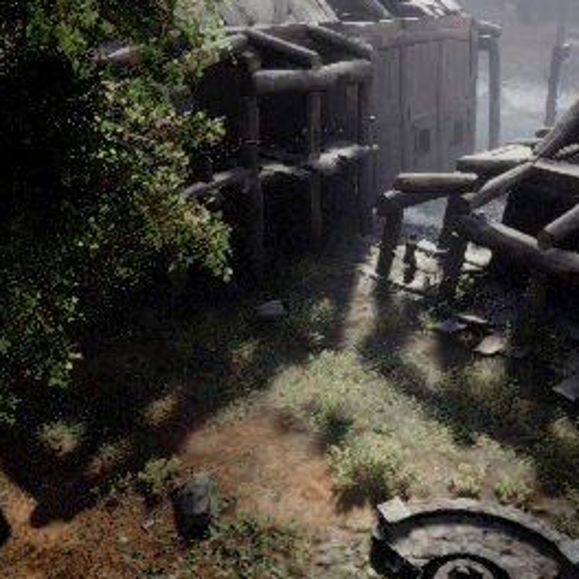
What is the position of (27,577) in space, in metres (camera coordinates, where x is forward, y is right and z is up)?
(10.23, -3.78, -4.22)

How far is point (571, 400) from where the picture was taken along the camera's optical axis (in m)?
13.1

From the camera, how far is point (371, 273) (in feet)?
60.7

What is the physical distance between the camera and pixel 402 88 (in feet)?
81.5

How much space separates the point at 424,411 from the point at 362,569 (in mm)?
4086

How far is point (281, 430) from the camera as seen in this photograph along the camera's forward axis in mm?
13086

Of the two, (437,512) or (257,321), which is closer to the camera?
(437,512)

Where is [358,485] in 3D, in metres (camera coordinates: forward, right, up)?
(11.71, 1.20, -3.37)

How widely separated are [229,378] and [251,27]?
10601 mm

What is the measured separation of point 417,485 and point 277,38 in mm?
12626

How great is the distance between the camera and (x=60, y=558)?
34.6 ft

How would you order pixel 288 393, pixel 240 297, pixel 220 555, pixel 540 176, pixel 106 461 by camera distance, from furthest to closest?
pixel 240 297 → pixel 540 176 → pixel 288 393 → pixel 106 461 → pixel 220 555

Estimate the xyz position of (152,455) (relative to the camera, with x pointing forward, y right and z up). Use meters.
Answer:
(12.37, -2.37, -2.94)

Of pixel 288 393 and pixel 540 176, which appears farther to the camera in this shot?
pixel 540 176

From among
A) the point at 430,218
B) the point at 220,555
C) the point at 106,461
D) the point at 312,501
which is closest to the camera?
the point at 220,555

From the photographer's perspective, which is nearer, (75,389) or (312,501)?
(312,501)

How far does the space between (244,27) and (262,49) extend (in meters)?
1.17

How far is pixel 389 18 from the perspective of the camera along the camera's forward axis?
2442 centimetres

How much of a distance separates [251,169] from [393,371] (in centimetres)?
624

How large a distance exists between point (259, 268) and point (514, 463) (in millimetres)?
8523

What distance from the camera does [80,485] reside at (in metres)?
11.9

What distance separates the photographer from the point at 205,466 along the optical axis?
1229 centimetres

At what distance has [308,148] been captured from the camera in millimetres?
18953
